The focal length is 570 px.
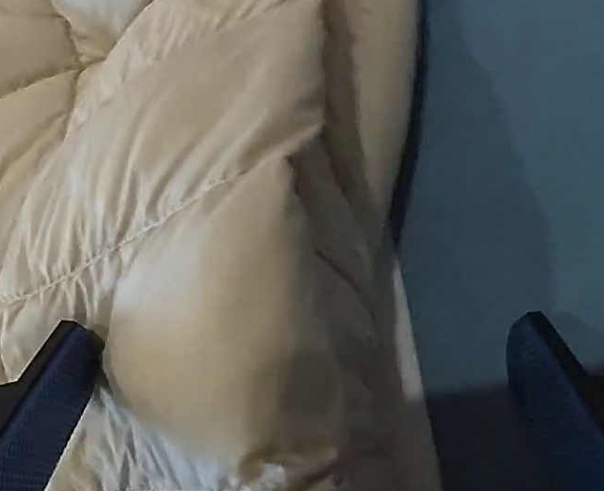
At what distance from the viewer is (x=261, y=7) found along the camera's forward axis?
12.4 cm

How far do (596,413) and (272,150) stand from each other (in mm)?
74

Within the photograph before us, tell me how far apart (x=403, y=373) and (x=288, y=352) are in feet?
0.152

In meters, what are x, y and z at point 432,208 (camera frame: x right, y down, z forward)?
(0.033, -0.009, 0.143)

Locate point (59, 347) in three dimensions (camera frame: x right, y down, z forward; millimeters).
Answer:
(-48, 21, 105)

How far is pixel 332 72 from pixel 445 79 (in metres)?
0.042

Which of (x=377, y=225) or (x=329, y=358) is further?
(x=377, y=225)

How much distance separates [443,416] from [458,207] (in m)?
0.052

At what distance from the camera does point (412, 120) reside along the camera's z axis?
152 millimetres

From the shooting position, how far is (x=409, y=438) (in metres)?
0.122

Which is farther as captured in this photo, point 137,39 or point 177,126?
point 137,39

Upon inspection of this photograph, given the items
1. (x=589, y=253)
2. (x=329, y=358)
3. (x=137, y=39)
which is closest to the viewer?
(x=329, y=358)

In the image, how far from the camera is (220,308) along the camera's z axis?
0.097 meters

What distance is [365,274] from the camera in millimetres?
122

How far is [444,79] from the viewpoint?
15.0 centimetres

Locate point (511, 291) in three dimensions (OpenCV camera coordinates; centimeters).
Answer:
(4.9, 1.2, 12.7)

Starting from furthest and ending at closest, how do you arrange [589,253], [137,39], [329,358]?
[137,39], [589,253], [329,358]

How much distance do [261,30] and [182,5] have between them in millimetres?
29

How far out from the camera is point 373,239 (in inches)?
5.14

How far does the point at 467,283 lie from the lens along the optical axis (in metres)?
0.133

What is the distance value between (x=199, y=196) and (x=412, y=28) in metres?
0.083

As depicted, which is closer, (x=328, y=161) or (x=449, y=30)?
(x=328, y=161)

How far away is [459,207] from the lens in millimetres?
139
